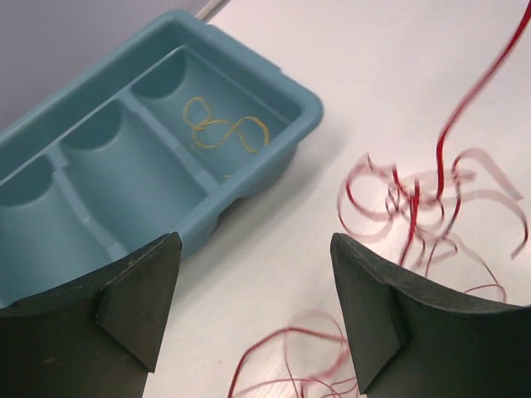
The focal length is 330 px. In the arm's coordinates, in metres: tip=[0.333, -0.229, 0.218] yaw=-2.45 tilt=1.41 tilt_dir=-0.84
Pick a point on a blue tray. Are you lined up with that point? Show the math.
Blue tray: pixel (183, 124)
Going straight down, the gripper lands at: (310, 317)
Error right in the picture ~ -0.156 m
Error up in the picture ~ 0.262 m
Picture right, in the arm's axes = (cos(yaw), sin(yaw)) = (cos(-2.45), sin(-2.45)) = (-0.770, -0.638)
Picture up, in the arm's axes = (-sin(yaw), cos(yaw)) = (0.638, -0.770)
Move = error right * picture right + error up * picture up = -0.156 * (-0.770, -0.638) + 0.262 * (0.638, -0.770) = (0.287, -0.102) m
New position = tip + move = (0.333, -0.229) + (0.287, -0.102) = (0.620, -0.331) m
Length of the move = sqrt(0.287**2 + (-0.102)**2) = 0.305 m
Lined up (within 0.02 m)? 0.305 >= 0.02, so no
